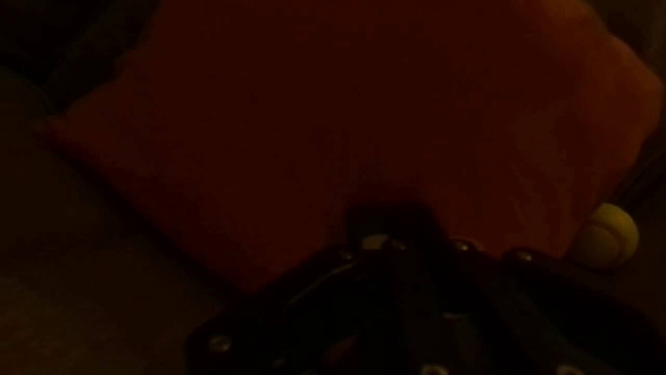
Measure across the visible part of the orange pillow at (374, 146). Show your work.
Physical span ≈ 45.8 cm
Edge pixels: (67, 146), (640, 146)
Apparent span = 640 - 67 = 573 px
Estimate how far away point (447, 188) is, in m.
0.27
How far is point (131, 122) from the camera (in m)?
0.30
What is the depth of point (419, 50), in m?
0.26
